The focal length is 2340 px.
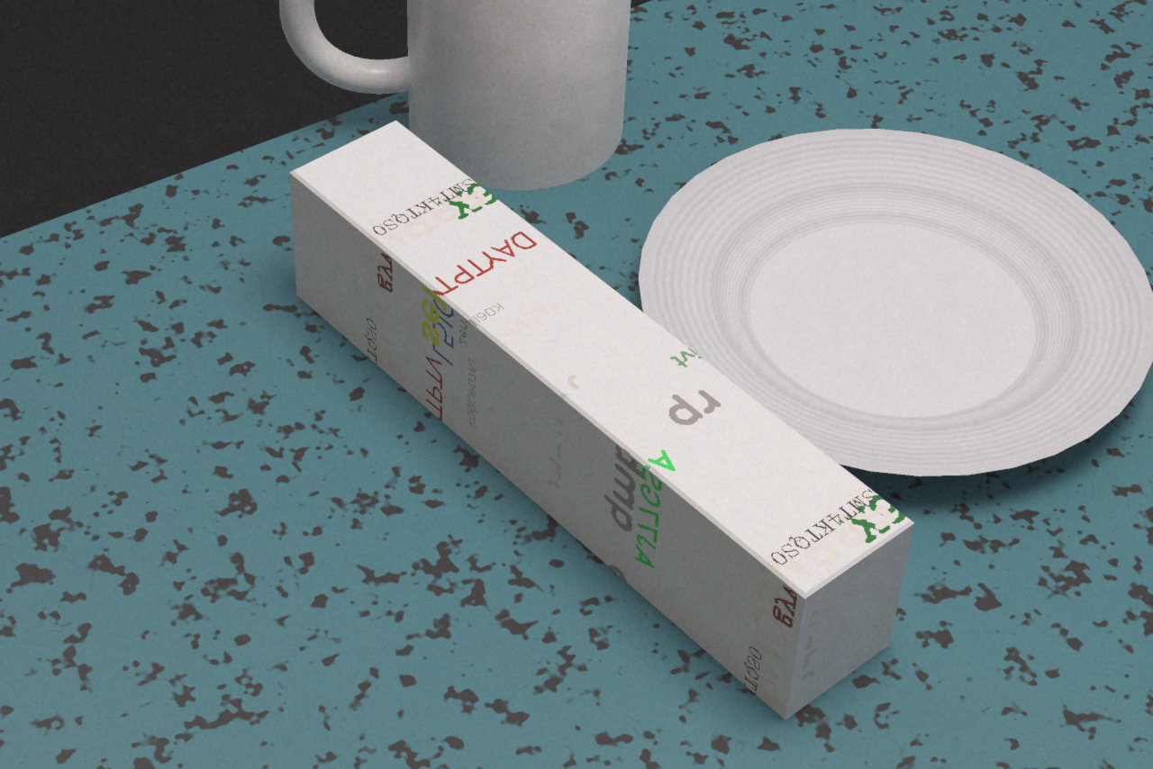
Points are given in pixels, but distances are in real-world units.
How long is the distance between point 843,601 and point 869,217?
174 mm

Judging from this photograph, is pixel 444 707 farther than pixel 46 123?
No

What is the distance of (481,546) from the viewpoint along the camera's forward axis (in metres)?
0.59

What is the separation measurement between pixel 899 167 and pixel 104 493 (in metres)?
0.25

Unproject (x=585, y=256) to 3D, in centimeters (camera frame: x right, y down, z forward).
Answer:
(0.2, -3.7, 66.9)

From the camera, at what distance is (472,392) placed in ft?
1.96

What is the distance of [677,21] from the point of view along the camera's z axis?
2.470 feet

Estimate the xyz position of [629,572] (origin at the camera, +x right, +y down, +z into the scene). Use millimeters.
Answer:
(13, 46, 577)

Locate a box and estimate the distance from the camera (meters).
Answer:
(602, 417), 0.558 meters

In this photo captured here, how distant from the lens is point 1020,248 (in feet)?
2.19

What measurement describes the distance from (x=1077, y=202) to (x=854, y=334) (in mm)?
83

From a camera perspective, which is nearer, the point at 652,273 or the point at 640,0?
the point at 652,273

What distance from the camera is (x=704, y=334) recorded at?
630 millimetres

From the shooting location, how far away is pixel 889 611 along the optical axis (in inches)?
21.94

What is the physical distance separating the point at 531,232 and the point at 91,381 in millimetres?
125

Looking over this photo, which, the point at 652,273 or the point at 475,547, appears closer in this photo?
the point at 475,547

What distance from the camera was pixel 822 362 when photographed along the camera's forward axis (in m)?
0.64

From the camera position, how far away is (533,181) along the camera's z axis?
68.7 cm
